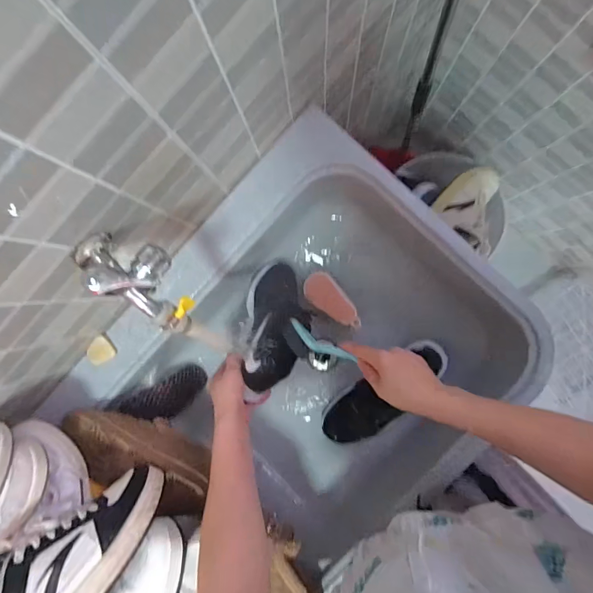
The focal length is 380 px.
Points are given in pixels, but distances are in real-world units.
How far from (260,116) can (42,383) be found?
1.631ft

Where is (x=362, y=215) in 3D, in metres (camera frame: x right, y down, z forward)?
(0.119, -0.147, 0.695)

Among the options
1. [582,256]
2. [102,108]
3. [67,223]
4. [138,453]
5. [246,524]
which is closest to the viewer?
[102,108]

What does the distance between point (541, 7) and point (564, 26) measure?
5.1 centimetres

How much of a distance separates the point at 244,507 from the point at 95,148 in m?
0.414

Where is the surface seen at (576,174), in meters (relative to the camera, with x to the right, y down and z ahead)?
(0.639, -0.279, 0.874)

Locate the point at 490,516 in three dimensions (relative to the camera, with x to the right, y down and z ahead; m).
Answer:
(0.205, 0.233, 0.405)

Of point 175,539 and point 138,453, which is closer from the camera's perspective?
point 175,539

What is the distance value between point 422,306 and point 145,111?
22.88 inches

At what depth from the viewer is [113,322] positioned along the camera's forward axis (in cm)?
60.8

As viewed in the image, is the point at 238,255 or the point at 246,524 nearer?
the point at 246,524

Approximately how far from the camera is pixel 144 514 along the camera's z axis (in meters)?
0.493

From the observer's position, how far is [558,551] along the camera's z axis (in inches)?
12.62

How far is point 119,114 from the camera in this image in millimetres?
297

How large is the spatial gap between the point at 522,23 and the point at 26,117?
0.821 m

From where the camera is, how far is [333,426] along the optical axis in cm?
76.8

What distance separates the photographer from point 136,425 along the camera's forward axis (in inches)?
24.83

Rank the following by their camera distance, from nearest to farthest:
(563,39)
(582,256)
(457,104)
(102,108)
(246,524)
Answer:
(102,108)
(246,524)
(563,39)
(457,104)
(582,256)

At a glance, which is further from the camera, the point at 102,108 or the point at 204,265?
the point at 204,265

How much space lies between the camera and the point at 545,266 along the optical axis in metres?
1.221

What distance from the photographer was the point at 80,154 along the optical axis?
295 mm

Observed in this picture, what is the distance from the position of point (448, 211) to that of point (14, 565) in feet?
3.015

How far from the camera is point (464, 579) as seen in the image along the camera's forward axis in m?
0.291
